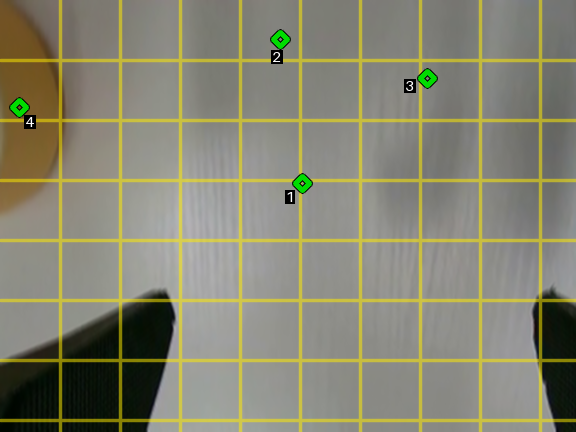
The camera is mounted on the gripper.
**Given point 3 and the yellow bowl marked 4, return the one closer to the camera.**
point 3

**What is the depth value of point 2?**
about 10.0 inches

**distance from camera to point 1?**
about 10.4 inches

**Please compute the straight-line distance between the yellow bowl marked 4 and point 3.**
about 7.0 inches

